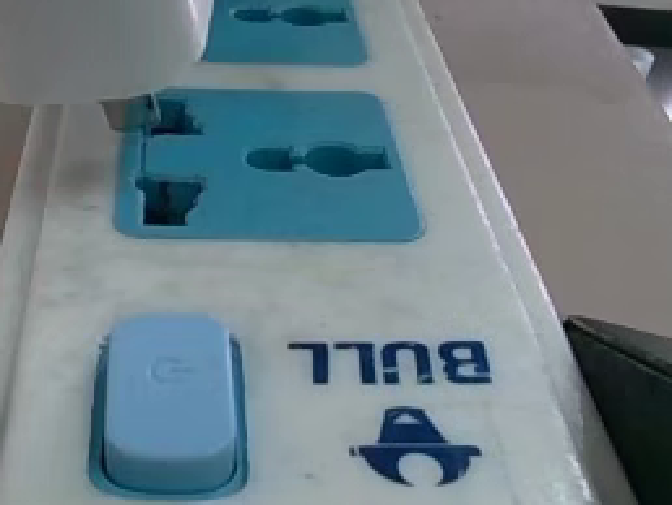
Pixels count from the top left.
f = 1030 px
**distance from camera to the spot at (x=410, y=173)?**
~0.121 m.

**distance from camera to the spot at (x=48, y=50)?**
~0.093 m.

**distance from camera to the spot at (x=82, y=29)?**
~0.092 m.

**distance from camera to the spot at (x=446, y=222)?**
~0.114 m.

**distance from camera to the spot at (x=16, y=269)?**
~0.099 m.

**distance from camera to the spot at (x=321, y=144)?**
~0.124 m.

